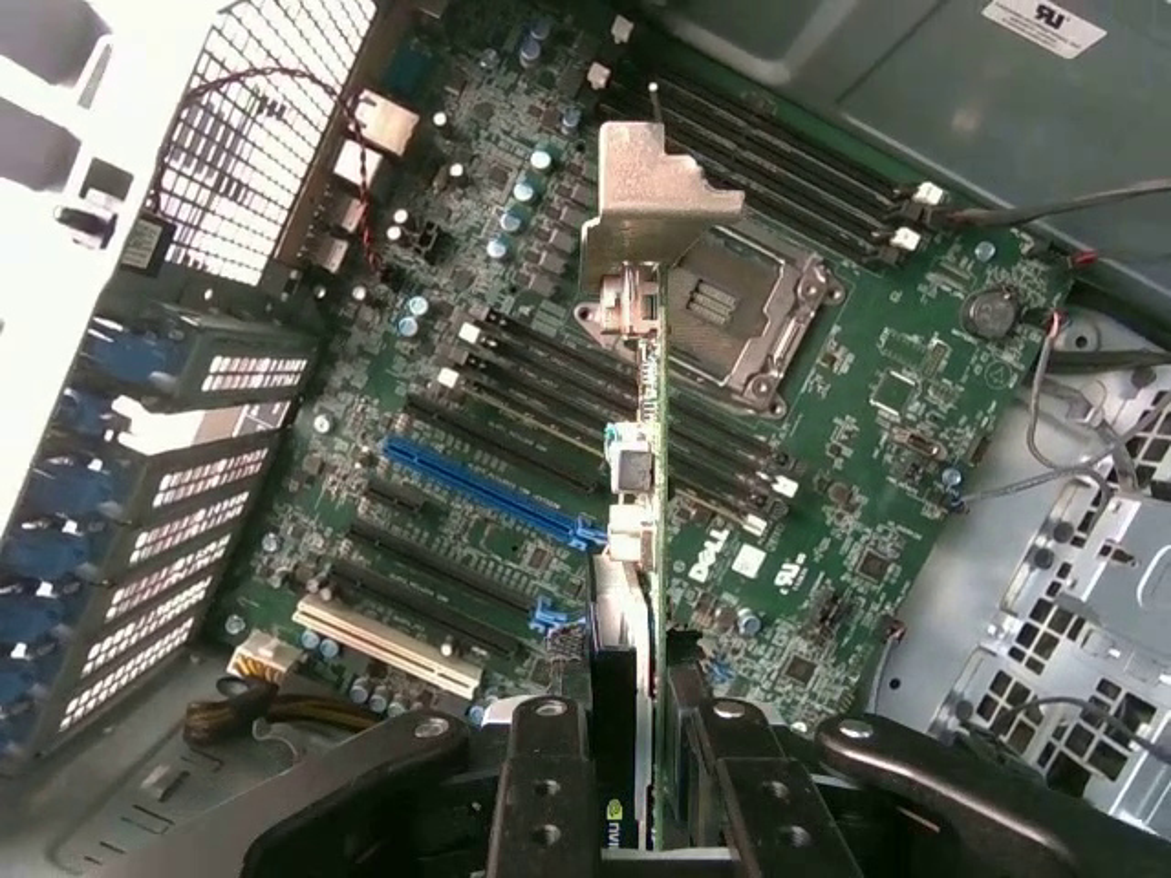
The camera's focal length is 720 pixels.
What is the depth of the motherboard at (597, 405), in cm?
31.7
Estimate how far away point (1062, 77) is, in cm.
21.9
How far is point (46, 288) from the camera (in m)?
0.161
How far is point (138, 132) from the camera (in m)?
0.158
